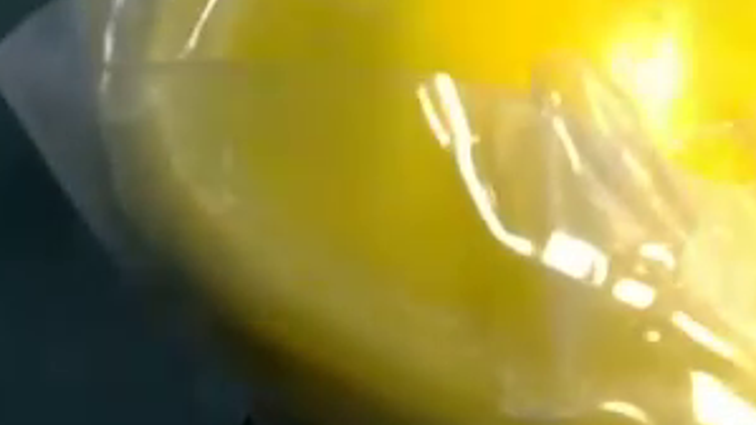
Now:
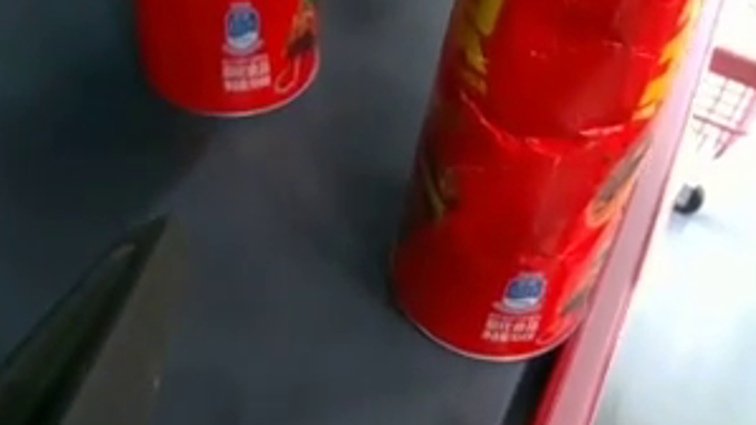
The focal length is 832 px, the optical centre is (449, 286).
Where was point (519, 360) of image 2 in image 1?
out of view
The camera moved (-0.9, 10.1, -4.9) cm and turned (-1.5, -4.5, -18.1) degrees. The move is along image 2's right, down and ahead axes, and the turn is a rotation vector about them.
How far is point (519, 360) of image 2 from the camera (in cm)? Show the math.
Match in image 1: out of view, so can't triangulate
Depth by eye: about 25.2 cm
